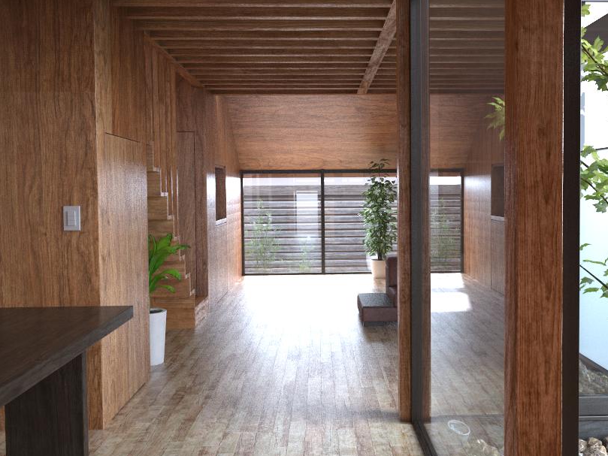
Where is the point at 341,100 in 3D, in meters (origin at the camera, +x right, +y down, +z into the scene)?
(0.48, -1.62, 8.39)

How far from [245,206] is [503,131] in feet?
26.9

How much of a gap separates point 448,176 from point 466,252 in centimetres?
42

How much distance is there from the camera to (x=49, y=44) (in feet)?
11.4

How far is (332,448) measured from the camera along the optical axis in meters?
3.21

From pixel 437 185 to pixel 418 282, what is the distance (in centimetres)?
75

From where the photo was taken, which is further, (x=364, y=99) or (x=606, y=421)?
(x=364, y=99)

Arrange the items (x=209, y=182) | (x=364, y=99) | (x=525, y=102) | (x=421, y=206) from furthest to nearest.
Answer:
(x=364, y=99), (x=209, y=182), (x=421, y=206), (x=525, y=102)

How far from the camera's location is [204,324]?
20.7 ft

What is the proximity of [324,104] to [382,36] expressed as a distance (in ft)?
13.0

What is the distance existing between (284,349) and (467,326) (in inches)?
123

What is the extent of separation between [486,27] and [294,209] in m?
7.95

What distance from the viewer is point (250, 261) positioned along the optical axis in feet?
32.6

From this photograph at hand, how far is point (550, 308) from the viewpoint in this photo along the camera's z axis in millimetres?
1419

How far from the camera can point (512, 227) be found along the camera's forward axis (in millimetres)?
1443

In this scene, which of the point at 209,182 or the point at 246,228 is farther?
the point at 246,228

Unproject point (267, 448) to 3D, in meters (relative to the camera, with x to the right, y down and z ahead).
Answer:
(-0.17, 1.06, 3.24)

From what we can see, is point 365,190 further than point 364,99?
Yes

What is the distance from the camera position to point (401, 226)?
11.5 ft

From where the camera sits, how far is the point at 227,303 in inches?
295

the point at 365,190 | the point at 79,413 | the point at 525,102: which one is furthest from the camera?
the point at 365,190

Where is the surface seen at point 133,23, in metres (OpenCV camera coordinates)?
(-1.05, -1.27, 4.18)

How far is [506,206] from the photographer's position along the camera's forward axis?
4.90 feet
